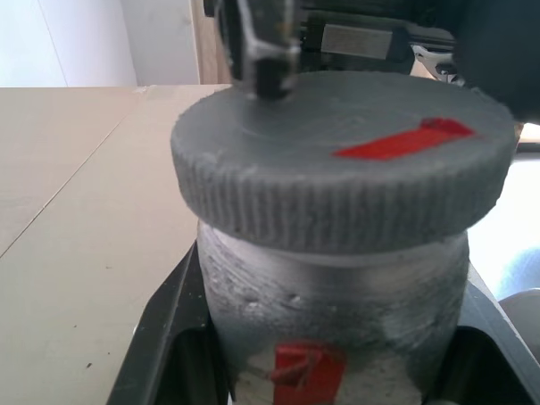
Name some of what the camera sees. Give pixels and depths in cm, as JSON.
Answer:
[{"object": "jar", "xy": [334, 304], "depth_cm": 5.5}, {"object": "lid", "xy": [337, 166], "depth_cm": 5.2}]

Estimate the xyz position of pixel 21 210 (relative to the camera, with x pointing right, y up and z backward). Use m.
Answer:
(-0.244, -0.008, -0.344)

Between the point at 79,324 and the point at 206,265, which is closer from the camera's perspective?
the point at 206,265

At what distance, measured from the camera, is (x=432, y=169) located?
50mm

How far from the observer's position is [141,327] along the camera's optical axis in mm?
60

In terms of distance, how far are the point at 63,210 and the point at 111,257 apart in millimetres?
99

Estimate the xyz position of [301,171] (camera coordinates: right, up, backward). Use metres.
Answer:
(0.005, 0.005, -0.052)

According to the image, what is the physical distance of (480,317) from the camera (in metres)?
0.062

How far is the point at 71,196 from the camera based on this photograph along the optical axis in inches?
14.27

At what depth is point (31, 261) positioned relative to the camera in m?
0.283

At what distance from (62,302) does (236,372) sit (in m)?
0.236

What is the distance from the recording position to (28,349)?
217 millimetres

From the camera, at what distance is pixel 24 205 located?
1.146 ft

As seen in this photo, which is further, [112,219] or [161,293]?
[112,219]

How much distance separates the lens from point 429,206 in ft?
0.171

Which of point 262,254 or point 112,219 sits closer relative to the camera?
point 262,254

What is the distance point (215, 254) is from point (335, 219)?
20 millimetres

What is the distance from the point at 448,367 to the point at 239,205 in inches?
1.91
